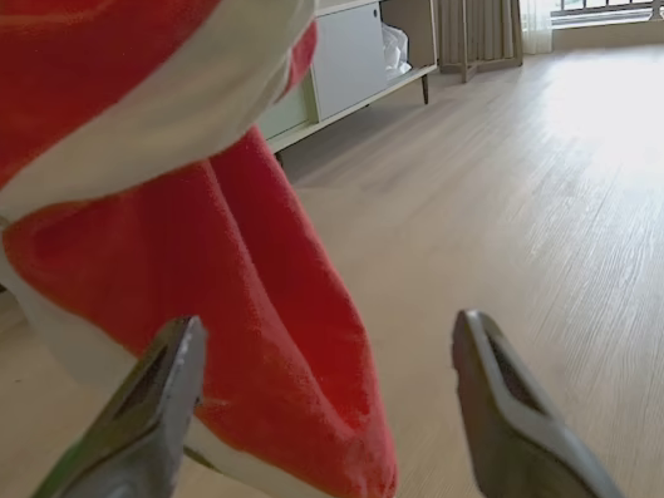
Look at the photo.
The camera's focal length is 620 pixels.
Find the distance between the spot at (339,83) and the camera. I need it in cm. 204.9 cm.
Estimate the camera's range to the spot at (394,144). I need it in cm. 218.0 cm.
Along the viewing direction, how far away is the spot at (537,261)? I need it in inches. 49.6 in.
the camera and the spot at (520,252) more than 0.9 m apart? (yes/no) Yes.
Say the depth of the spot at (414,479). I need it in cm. 78.6 cm.
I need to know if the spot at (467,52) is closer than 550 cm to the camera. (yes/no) Yes.
